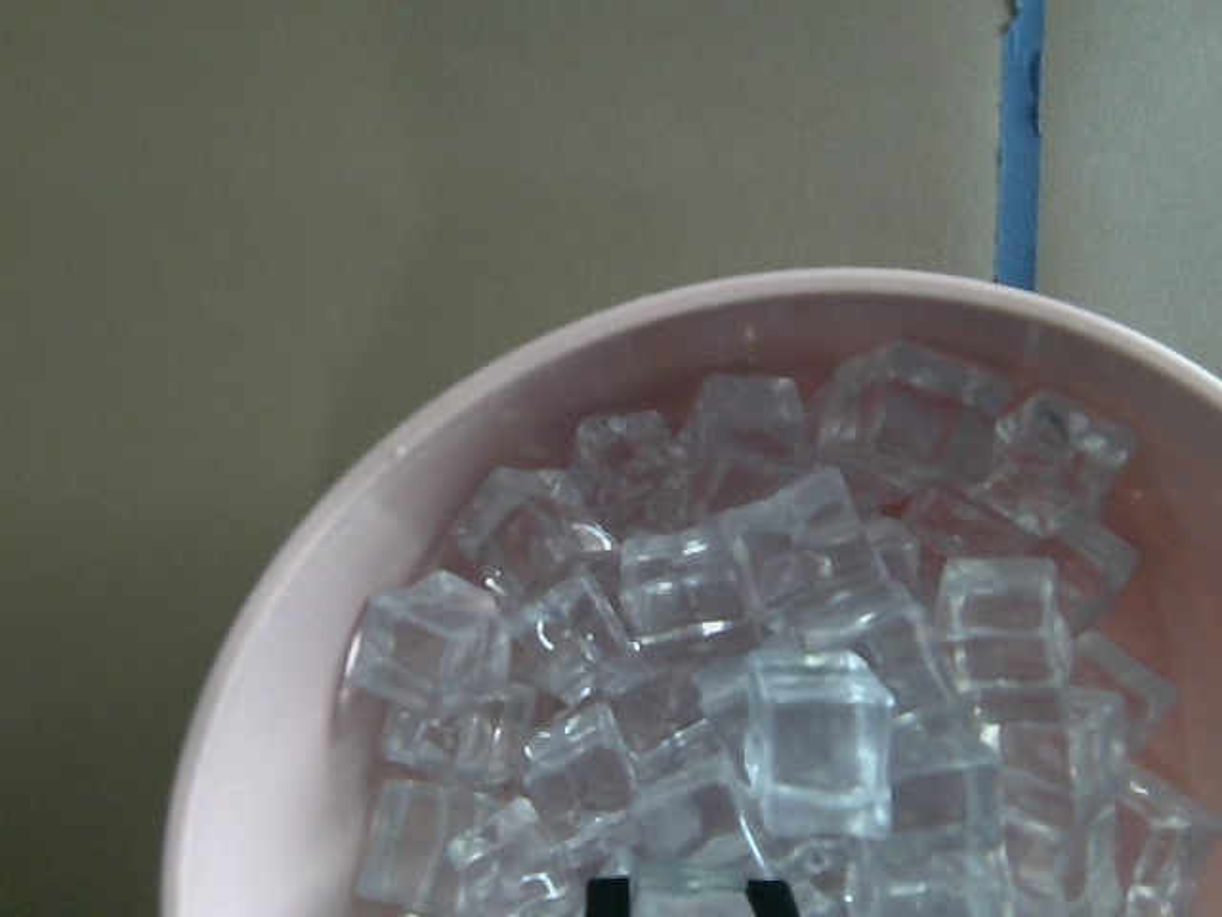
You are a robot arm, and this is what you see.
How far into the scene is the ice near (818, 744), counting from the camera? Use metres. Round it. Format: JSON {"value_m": 0.15}
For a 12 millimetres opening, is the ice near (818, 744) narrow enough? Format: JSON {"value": false}
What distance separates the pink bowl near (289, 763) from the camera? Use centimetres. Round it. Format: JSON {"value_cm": 16}
